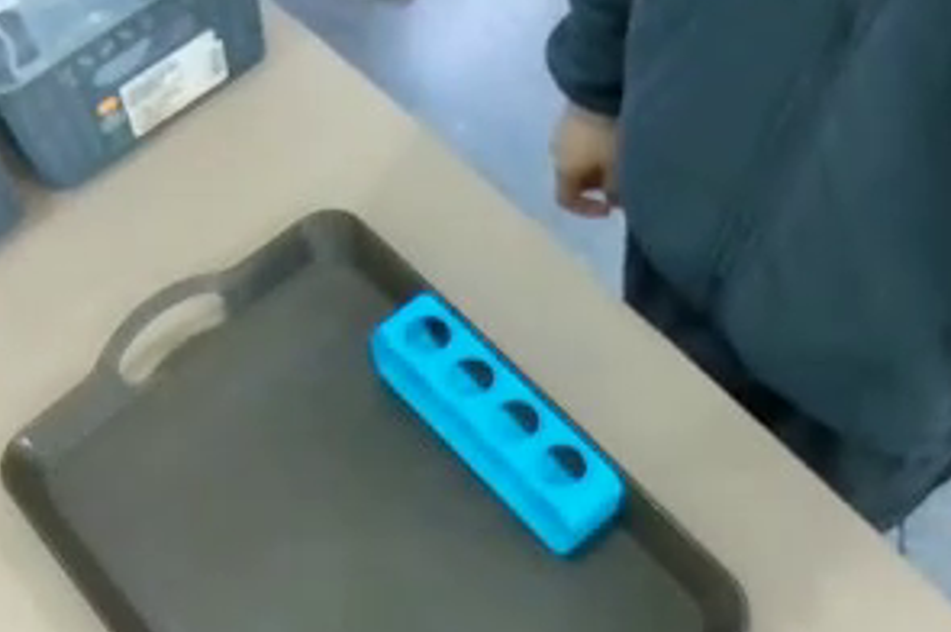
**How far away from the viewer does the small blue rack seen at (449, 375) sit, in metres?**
About 0.673 m.

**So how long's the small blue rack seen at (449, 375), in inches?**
About 6.9 in.

